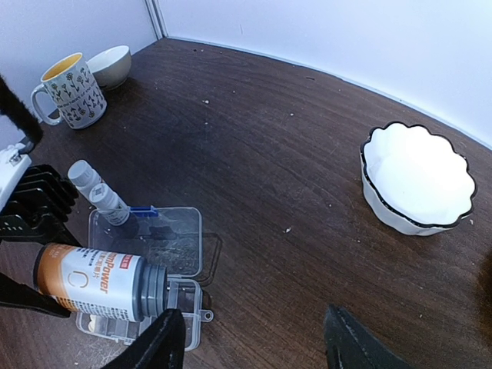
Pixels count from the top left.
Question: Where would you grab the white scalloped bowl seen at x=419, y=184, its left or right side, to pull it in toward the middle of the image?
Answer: Left.

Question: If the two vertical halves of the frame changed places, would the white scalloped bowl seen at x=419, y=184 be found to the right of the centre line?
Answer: No.

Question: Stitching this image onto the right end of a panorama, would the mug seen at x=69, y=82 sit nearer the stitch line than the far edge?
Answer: Yes.

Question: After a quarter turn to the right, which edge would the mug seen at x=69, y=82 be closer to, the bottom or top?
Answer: Top.

